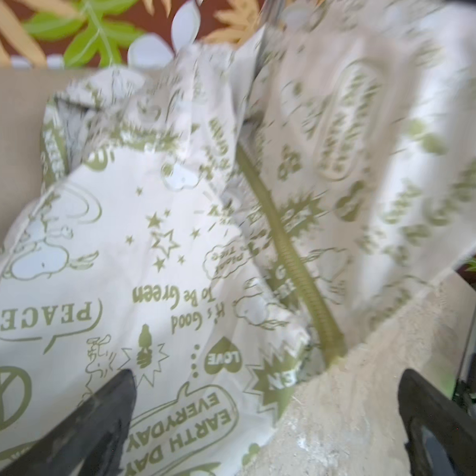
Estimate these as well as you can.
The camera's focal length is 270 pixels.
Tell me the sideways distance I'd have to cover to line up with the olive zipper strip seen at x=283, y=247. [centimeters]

1.4 cm right

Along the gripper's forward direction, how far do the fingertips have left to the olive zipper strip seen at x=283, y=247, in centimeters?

12.7 cm

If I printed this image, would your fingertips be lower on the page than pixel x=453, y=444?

no

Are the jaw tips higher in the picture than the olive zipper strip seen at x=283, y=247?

no

